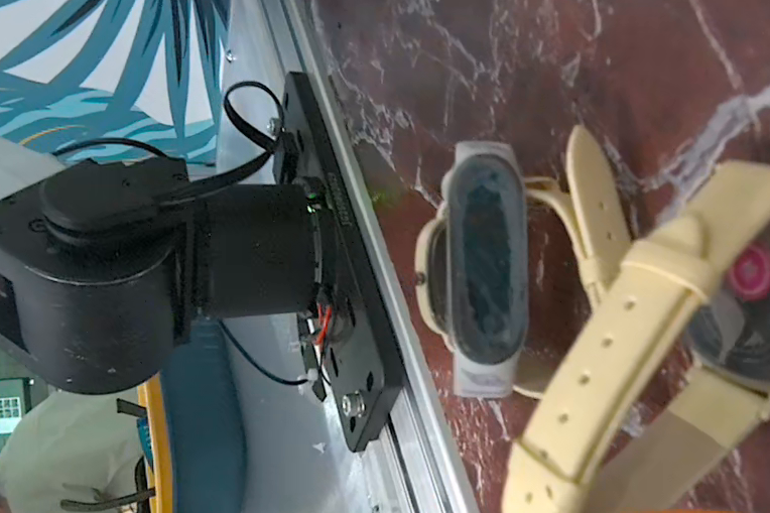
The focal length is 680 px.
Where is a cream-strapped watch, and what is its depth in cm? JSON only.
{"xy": [742, 273], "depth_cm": 12.1}
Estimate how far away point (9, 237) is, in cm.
26.4
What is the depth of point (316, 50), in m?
0.38
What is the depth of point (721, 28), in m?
0.14
